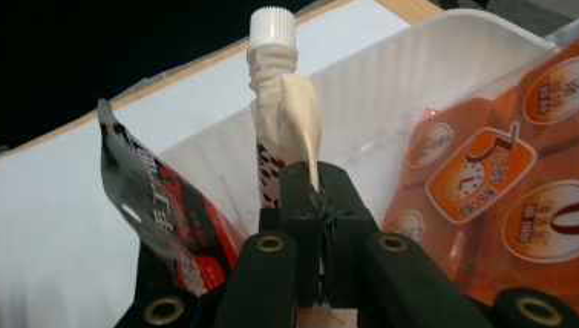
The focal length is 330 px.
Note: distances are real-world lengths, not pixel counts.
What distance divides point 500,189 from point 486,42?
0.12 m

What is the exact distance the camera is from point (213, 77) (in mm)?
360

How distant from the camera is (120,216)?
27.4 cm

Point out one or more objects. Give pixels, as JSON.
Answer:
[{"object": "white screw cap", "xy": [273, 29]}]

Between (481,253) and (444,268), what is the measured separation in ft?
0.07

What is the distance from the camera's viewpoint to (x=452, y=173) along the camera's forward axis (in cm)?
18.7

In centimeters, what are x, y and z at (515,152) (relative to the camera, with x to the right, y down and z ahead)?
(10.6, -0.5, 15.8)

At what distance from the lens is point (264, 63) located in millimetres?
122

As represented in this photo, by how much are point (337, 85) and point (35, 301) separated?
0.890 feet

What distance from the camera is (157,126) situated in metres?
0.33

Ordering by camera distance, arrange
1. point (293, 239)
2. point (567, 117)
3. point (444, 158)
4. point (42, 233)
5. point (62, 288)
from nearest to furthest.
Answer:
point (293, 239) < point (567, 117) < point (444, 158) < point (62, 288) < point (42, 233)

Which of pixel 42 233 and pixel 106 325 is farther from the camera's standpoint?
pixel 42 233

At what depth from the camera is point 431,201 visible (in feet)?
0.61

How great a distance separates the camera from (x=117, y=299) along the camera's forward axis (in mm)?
234

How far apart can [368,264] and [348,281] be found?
0.56 inches

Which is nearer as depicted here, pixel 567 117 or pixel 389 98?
pixel 567 117

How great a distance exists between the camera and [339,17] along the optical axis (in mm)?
390

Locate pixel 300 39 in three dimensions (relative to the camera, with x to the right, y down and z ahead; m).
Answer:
(0.013, -0.140, 0.376)
